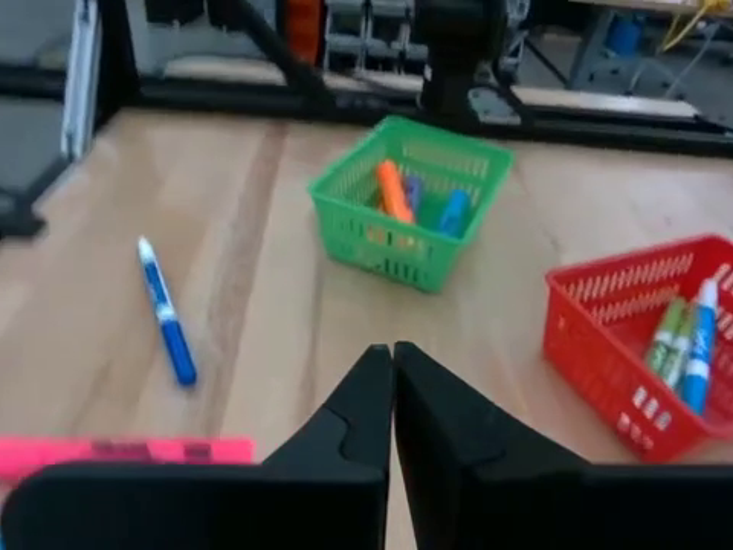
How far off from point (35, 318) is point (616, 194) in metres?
0.498

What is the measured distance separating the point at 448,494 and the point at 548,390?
0.251 meters

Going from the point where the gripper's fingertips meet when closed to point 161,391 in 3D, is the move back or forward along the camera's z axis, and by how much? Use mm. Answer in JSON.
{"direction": "forward", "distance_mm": 151}

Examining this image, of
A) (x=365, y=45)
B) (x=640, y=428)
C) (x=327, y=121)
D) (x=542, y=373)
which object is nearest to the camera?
(x=640, y=428)

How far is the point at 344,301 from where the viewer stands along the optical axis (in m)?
0.331

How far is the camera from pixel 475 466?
0.058 m

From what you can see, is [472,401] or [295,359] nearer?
[472,401]

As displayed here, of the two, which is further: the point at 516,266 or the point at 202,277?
the point at 516,266

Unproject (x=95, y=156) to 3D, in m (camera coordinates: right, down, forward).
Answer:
(-0.248, -0.108, 0.435)

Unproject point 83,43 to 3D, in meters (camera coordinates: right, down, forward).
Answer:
(-0.267, -0.218, 0.447)

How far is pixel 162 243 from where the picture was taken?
0.354 meters

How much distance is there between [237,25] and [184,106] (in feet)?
0.342

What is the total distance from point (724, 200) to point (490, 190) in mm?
286

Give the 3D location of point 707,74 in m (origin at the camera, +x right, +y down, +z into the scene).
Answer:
(2.384, -1.405, 3.556)

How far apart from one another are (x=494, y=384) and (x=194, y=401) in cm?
17.0

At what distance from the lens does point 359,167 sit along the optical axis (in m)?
0.391

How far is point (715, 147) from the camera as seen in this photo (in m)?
0.578

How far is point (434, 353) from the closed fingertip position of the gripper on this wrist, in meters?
0.202

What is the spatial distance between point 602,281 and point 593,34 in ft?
7.784

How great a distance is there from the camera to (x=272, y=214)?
0.399 metres

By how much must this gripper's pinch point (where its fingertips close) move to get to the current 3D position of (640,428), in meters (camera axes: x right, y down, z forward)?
(0.134, 0.059, 0.145)

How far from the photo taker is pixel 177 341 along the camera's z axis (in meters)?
0.274

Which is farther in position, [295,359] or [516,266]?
[516,266]

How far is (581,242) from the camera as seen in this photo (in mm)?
418

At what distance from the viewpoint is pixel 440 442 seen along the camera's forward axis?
0.068 m

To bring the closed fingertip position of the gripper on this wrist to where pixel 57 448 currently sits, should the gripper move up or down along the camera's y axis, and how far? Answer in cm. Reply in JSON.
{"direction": "down", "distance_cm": 6.0}

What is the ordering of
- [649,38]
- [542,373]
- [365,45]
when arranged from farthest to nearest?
[649,38], [365,45], [542,373]
